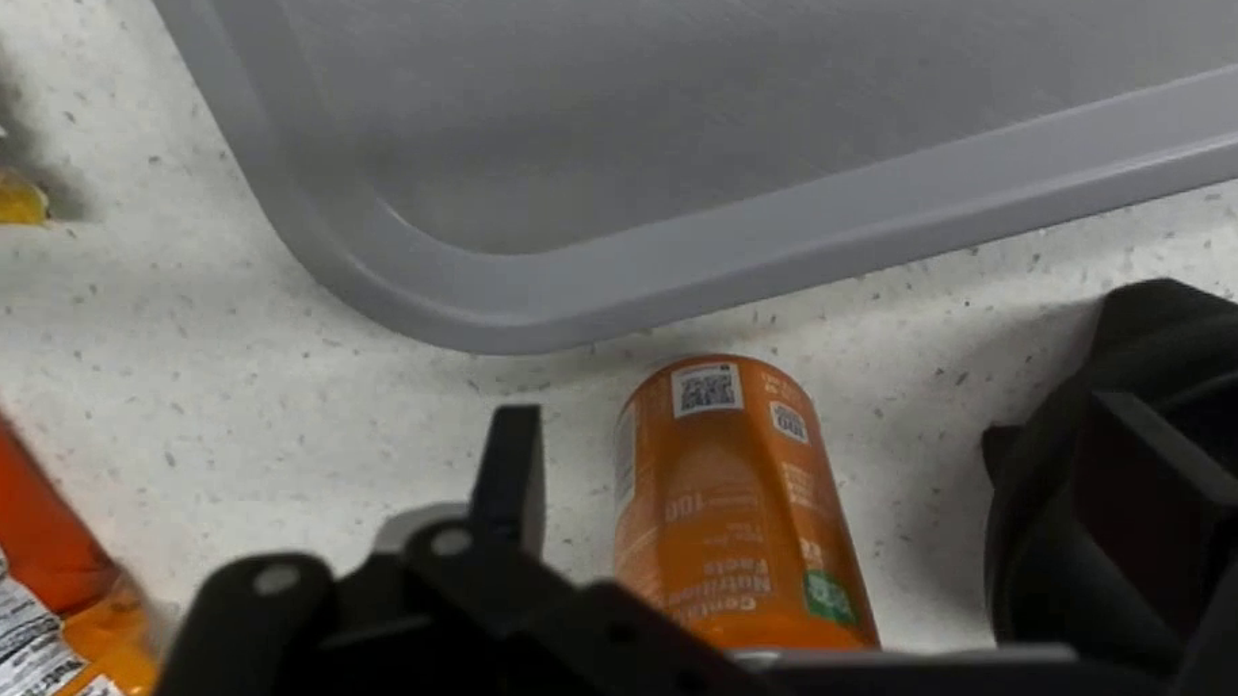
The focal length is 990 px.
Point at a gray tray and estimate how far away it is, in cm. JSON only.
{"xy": [623, 90], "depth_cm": 23.0}
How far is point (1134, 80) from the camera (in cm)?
22.8
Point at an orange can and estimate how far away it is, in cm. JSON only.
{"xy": [732, 532], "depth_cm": 20.4}
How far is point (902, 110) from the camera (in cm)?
23.2
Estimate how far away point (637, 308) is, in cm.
24.3
